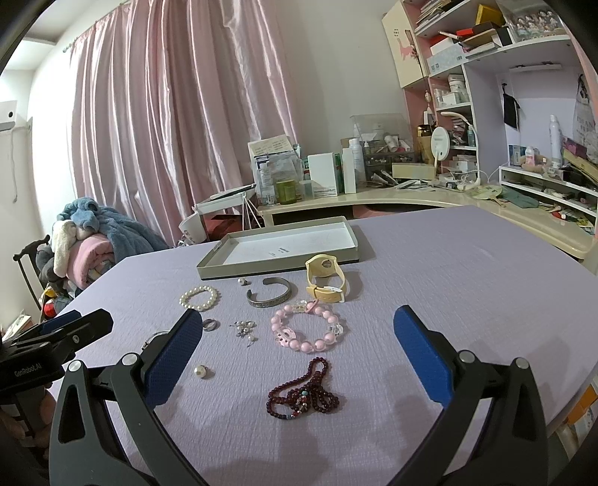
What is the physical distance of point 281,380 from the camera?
0.617 ft

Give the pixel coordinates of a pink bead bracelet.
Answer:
(307,331)

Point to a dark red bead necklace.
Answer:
[303,389]

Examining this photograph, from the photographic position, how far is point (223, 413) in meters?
0.156

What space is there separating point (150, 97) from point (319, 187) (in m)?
1.108

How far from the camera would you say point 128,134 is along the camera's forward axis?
3.376 ft

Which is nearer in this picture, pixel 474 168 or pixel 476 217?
pixel 476 217

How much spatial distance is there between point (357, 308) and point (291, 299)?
0.307ft

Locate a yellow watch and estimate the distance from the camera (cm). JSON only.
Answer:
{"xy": [325, 279], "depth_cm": 34.8}

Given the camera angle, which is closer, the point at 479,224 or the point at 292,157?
the point at 479,224

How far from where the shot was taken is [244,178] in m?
1.196

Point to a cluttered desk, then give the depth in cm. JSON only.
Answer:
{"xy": [374, 194], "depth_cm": 88.6}

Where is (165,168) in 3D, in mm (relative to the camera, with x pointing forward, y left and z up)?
(1102, 752, 425)

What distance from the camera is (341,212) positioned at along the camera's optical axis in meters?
0.967

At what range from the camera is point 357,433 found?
12.5 centimetres

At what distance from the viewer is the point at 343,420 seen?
0.458ft

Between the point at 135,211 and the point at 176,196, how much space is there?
0.379 meters

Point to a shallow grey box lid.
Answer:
(224, 258)

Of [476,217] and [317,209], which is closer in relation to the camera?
[476,217]

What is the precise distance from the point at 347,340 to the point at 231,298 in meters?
0.194

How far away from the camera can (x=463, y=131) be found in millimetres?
783

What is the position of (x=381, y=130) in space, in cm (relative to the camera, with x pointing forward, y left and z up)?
(112.2, -46.0, 63.0)
